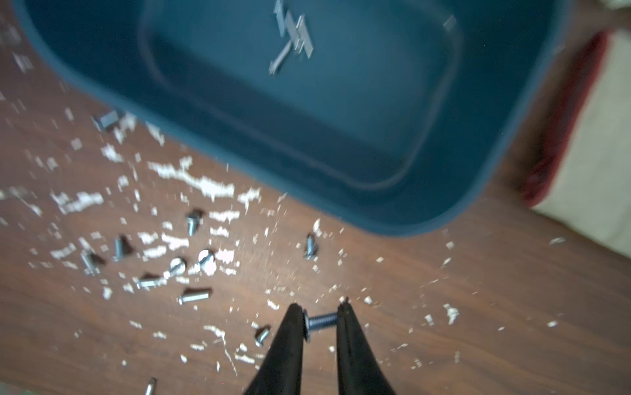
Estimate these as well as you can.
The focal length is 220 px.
camera to the surface at <550, 34> distance pls
1. 51 millimetres
2. 106 millimetres
-> 2.
distance from camera to the dark teal plastic storage box at <307, 129>?
1. 17 millimetres
2. 79 millimetres
3. 170 millimetres
4. 37 millimetres
-> 3.
For this image, determine the depth of the surface at <409, 164>.
1. 175 millimetres
2. 93 millimetres
3. 329 millimetres
4. 49 millimetres
-> 1.
Give me the depth of the surface at <388, 349>.
1. 386 millimetres
2. 755 millimetres
3. 198 millimetres
4. 1476 millimetres
-> 3.
Estimate, in the real 3D scene, the distance from the dark teal plastic storage box at <307, 129> to the surface at <550, 34>.
1. 236 millimetres
2. 139 millimetres
-> 2.
Camera-to-surface at <232, 296> range?
1. 188 millimetres
2. 128 millimetres
3. 276 millimetres
-> 1.
